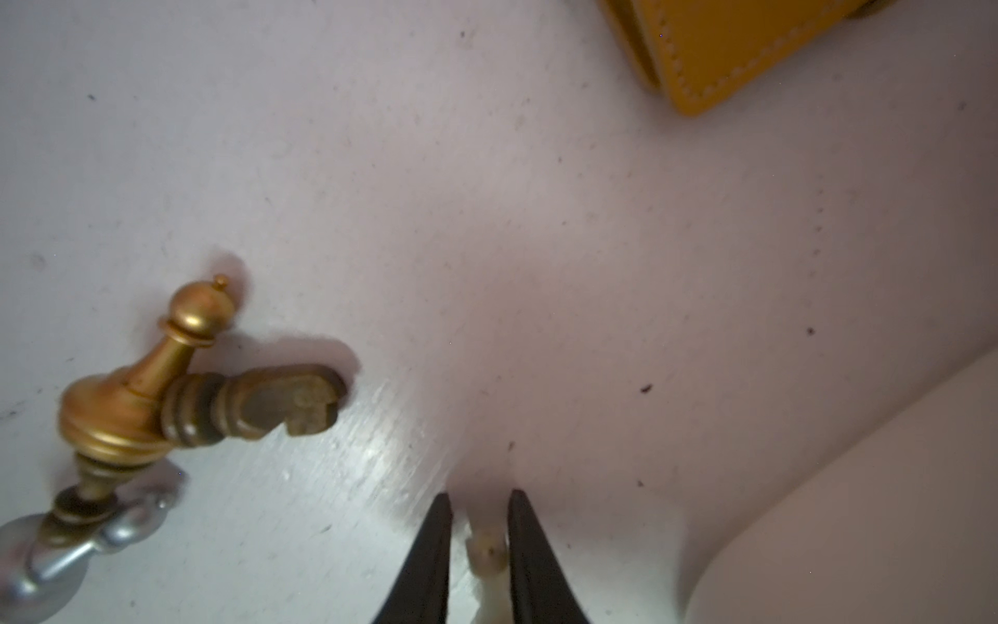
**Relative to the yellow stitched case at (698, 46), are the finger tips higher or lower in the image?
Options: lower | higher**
lower

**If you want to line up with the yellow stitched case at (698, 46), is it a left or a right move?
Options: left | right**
right

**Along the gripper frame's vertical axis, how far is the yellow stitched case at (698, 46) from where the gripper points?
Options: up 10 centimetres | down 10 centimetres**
up 10 centimetres

